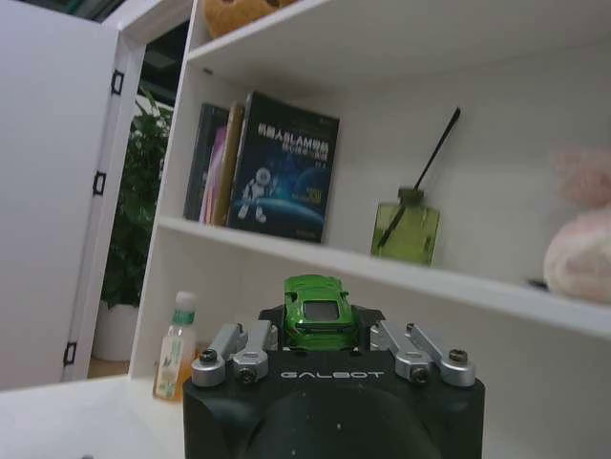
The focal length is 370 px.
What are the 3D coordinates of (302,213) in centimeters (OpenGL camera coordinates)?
(0.0, 0.6, -11.3)

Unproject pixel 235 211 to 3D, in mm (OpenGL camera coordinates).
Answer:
(-19, 6, -102)

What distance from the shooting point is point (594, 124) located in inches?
2.78

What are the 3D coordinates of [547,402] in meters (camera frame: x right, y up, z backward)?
(0.047, -0.033, -0.071)

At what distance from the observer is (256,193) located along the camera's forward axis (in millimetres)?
105

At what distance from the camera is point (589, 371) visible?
0.067m

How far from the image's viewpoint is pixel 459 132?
0.090 m

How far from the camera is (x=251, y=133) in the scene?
0.104 meters

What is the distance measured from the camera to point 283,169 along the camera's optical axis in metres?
0.110

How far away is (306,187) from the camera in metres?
0.114

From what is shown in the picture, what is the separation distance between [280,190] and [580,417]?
8.4cm

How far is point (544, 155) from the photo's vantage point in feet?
0.253

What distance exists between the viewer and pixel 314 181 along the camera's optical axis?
11.5 cm
